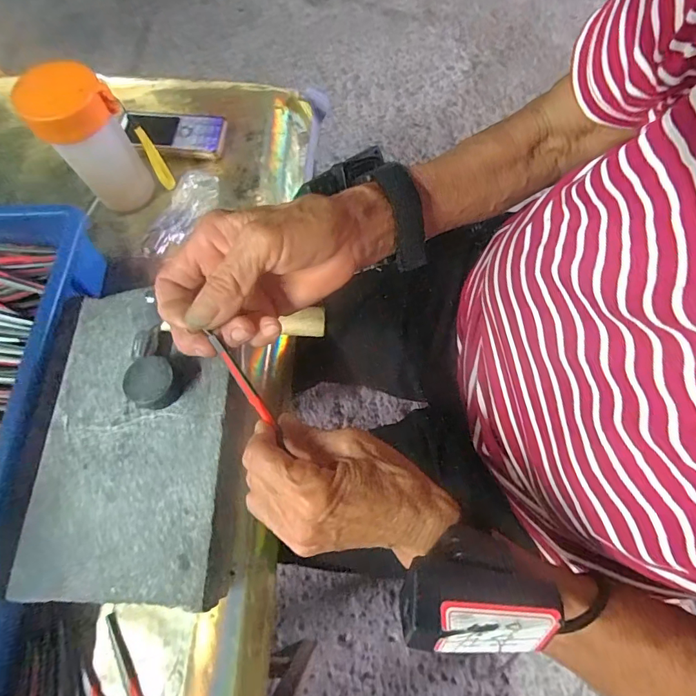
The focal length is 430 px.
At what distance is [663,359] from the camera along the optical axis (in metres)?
0.193

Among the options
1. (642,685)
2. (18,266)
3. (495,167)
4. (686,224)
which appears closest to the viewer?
(686,224)

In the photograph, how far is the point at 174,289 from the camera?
0.758 ft

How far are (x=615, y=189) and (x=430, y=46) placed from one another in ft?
4.779

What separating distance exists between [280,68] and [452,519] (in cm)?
149.7

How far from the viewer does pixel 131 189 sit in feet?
1.508

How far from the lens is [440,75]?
4.276ft

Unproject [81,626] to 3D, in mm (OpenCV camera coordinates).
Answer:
(-199, 208, 335)

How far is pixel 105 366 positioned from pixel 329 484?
9.28 inches

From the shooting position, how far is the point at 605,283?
0.217m

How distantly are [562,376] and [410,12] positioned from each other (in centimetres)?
166.0

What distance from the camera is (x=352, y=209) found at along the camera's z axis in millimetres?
242

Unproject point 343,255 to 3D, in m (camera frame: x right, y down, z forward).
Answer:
(-0.002, -0.053, 0.245)

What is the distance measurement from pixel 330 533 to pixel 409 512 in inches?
1.70

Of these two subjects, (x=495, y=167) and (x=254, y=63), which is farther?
(x=254, y=63)

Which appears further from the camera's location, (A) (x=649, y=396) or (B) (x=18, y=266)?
(B) (x=18, y=266)

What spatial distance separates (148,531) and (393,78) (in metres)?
1.405

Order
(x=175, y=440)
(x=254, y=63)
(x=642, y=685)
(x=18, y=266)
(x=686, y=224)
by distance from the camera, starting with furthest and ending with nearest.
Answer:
(x=254, y=63)
(x=18, y=266)
(x=175, y=440)
(x=642, y=685)
(x=686, y=224)

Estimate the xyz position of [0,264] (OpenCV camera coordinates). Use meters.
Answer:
(-0.319, -0.077, 0.402)

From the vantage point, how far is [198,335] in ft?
0.734

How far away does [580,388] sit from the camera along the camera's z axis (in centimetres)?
23.9

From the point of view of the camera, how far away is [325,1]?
1.435 m

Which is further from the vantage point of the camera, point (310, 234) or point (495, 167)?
point (495, 167)
